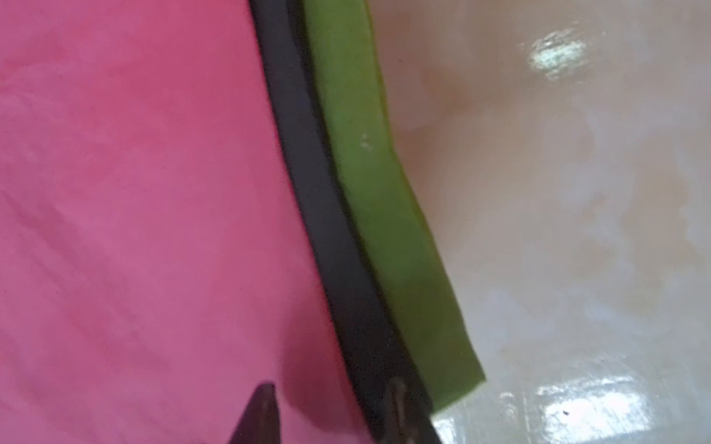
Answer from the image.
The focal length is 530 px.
Pixel (93, 322) from pixel (678, 427), distance in centimeters? Round it. Reply in plain English.
Answer: About 15 centimeters apart.
Give me the depth of pixel (186, 435). I need it in centimeters. Round it. Reply in plain English.
Answer: Depth: 12 centimeters.
I want to know how far pixel (582, 37) is from the camera. I need it in centimeters. Round it. Reply in plain English.
Answer: Around 13 centimeters.
how far apart pixel (582, 37) and pixel (667, 253)
I need it in centimeters. Round it. Reply in plain English.
Answer: That's roughly 6 centimeters.
Find the depth of pixel (678, 427). I need it in centimeters. Round it. Reply in plain English.
Answer: Depth: 16 centimeters.
What's the straight distance from pixel (655, 303) over to pixel (186, 435) in centimeters? Round it. Reply in plain English.
Answer: Roughly 12 centimeters in a straight line.
